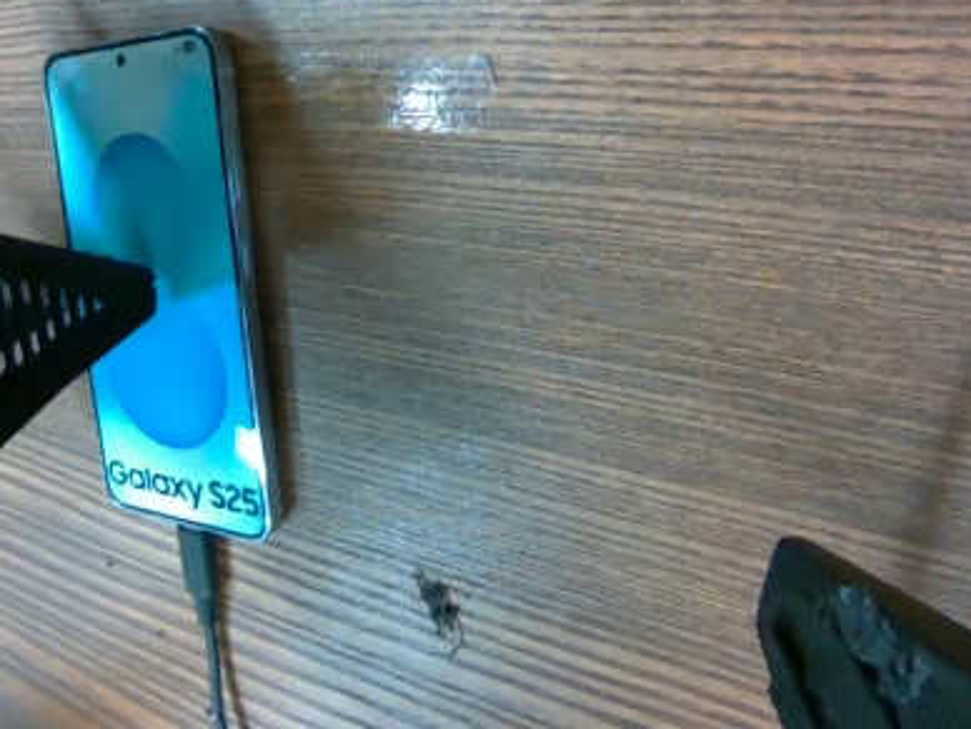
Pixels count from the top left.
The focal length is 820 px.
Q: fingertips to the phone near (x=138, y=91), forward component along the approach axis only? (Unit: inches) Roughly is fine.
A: 6 inches from the fingertips.
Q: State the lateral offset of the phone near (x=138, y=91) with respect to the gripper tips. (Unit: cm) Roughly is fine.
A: About 6 centimetres left, I think.
